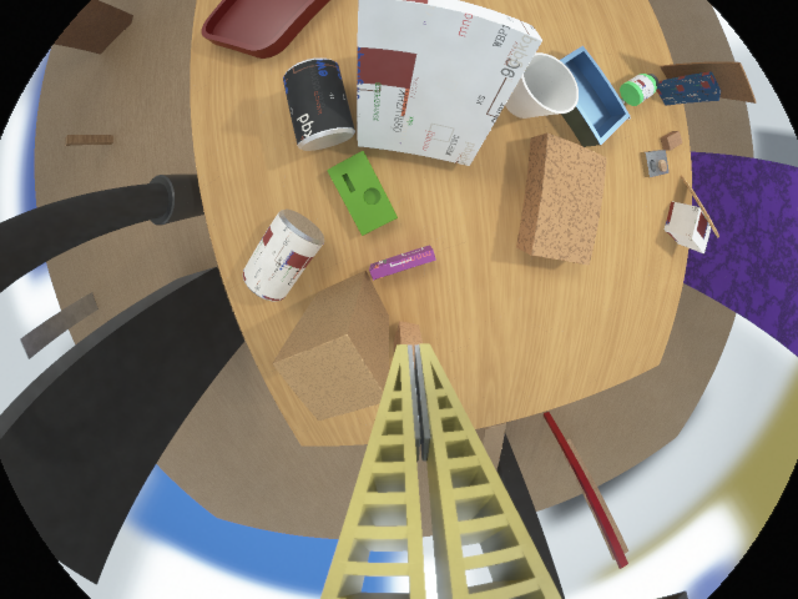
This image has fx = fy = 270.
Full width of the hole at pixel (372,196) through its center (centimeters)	2.3
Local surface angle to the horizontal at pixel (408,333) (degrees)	90
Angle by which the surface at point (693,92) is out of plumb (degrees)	0
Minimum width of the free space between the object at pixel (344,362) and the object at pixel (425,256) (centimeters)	0.9
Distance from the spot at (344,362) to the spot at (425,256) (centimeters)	18.7
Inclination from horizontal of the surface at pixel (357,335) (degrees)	90
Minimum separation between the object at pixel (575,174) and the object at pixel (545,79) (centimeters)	2.4
